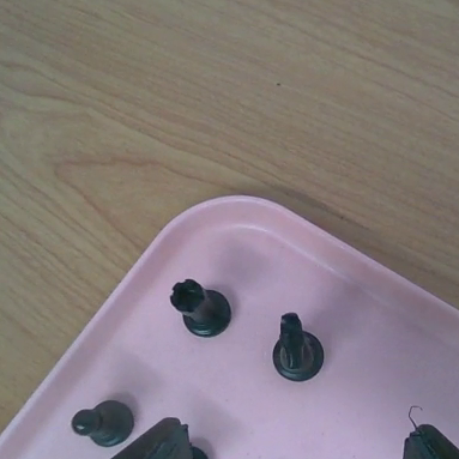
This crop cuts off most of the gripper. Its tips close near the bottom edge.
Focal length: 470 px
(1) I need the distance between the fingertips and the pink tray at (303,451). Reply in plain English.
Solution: About 6.6 cm straight-line.
